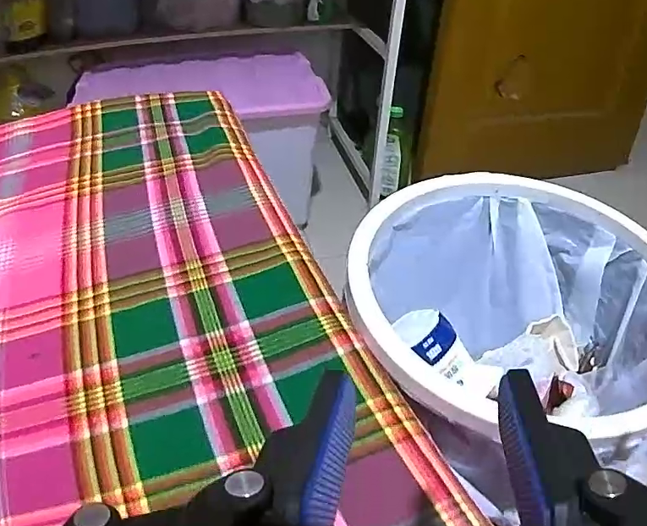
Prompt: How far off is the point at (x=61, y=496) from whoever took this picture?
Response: 19.7 cm

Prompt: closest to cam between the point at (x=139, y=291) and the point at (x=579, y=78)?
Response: The point at (x=139, y=291)

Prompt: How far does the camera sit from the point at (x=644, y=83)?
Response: 133.0 cm

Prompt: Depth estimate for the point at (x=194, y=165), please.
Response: 40.8 cm

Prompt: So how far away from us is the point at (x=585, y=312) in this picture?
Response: 39.7 cm

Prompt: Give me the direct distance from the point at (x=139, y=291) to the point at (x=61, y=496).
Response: 13.4 cm

